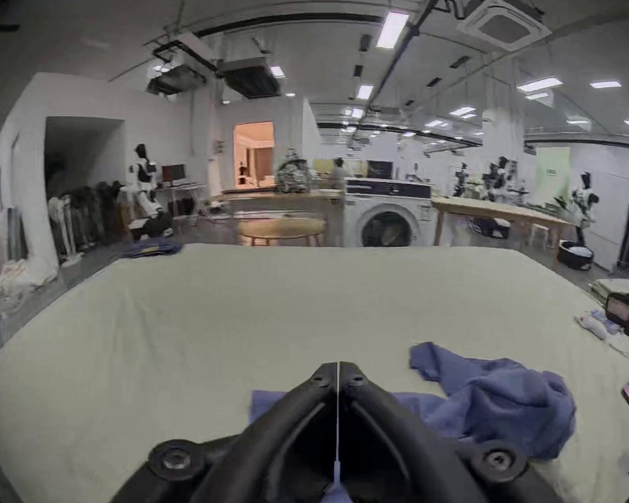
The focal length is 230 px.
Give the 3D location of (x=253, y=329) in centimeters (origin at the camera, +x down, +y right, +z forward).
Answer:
(16.5, -13.1, 46.5)

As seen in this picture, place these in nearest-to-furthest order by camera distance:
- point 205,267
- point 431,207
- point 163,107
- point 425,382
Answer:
point 425,382, point 205,267, point 431,207, point 163,107

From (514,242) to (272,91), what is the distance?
6.578 m

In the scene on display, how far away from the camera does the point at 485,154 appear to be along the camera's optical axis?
5112mm

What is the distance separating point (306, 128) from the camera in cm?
618.8

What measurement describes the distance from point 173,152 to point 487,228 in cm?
715.0

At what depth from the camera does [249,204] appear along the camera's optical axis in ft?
5.256

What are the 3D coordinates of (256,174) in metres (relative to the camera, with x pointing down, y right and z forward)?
(-2.200, -1.663, 6.283)

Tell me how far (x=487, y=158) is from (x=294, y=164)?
21.189 ft

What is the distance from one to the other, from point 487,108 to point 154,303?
7.924 meters

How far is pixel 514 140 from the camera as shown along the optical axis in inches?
172.55

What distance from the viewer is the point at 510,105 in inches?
160.19

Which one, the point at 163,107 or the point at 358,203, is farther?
the point at 163,107

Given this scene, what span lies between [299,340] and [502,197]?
466.1 cm

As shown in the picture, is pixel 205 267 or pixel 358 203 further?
pixel 358 203

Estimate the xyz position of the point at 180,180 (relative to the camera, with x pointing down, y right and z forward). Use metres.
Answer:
(-1.736, -3.242, 4.880)

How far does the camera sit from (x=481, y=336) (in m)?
0.404

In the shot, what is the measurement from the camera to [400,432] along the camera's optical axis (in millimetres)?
67

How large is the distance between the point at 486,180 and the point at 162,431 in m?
5.942

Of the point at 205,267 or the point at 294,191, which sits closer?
the point at 205,267

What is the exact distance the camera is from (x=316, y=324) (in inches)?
19.31

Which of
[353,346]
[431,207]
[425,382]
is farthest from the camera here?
[431,207]

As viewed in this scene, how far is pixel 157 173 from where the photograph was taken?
4456mm
